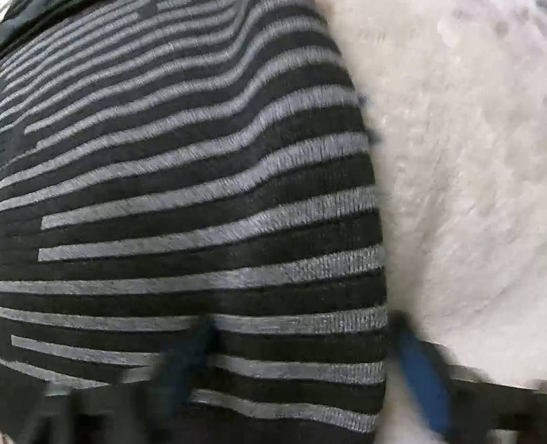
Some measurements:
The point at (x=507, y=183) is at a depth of 12.7 cm.
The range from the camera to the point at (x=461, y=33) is 14.7 cm.
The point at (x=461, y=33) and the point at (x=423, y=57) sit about 5.2 cm from each other.
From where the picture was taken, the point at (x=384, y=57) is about 14.6 cm away.
